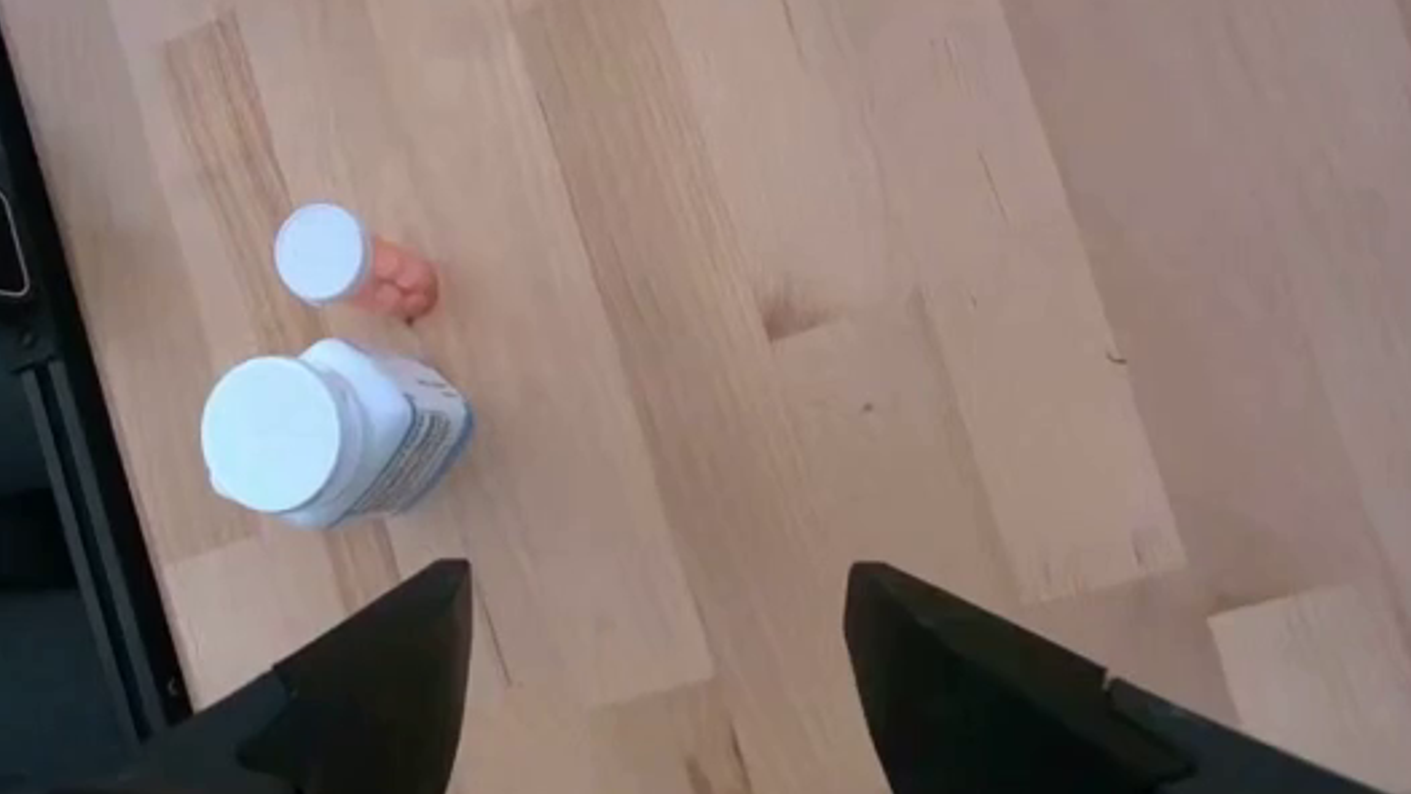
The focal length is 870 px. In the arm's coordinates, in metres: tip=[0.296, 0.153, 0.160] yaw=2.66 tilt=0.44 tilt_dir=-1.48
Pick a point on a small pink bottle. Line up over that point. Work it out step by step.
Small pink bottle: at (355, 264)
Going straight down, the gripper lands at: (754, 518)
Offset right in the image ~ -0.102 m
Offset up in the image ~ 0.071 m
Image right, in the arm's axes = (cos(yaw), sin(yaw)) = (cos(2.66), sin(2.66)) = (-0.886, 0.463)
Image up, in the arm's axes = (-sin(yaw), cos(yaw)) = (-0.463, -0.886)
Move = offset right * image right + offset up * image up = -0.102 * (-0.886, 0.463) + 0.071 * (-0.463, -0.886) = (0.057, -0.110) m
Target = tip + move = (0.296, 0.153) + (0.057, -0.110) = (0.353, 0.043) m
Length of the move = sqrt(0.057**2 + (-0.110)**2) = 0.124 m
Already lined up (within 0.02 m)? 0.124 >= 0.02, so no
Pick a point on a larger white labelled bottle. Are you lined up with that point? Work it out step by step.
Larger white labelled bottle: at (328, 435)
Going straight down, the gripper lands at: (754, 518)
Offset right in the image ~ -0.098 m
Offset up in the image ~ 0.023 m
Image right, in the arm's axes = (cos(yaw), sin(yaw)) = (cos(2.66), sin(2.66)) = (-0.886, 0.463)
Image up, in the arm's axes = (-sin(yaw), cos(yaw)) = (-0.463, -0.886)
Move = offset right * image right + offset up * image up = -0.098 * (-0.886, 0.463) + 0.023 * (-0.463, -0.886) = (0.076, -0.066) m
Target = tip + move = (0.296, 0.153) + (0.076, -0.066) = (0.372, 0.087) m
Length of the move = sqrt(0.076**2 + (-0.066)**2) = 0.101 m
Lined up (within 0.02 m)? 0.101 >= 0.02, so no
